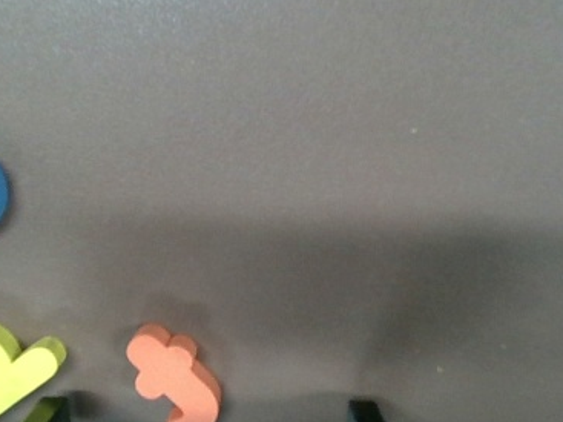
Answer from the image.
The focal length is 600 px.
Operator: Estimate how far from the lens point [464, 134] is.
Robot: Point [464, 134] is at a depth of 14.2 centimetres.
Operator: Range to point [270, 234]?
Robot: The depth of point [270, 234] is 14.6 centimetres.
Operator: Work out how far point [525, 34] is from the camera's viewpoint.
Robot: Point [525, 34] sits 13.8 centimetres from the camera.
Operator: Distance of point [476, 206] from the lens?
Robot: From the viewpoint of this photo, point [476, 206] is 14.5 centimetres away.
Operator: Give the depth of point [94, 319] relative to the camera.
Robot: From the lens, point [94, 319] is about 15.0 centimetres away.
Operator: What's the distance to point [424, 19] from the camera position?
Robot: The camera sees point [424, 19] at a depth of 13.7 centimetres.
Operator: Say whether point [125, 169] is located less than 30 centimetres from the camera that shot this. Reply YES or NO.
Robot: YES
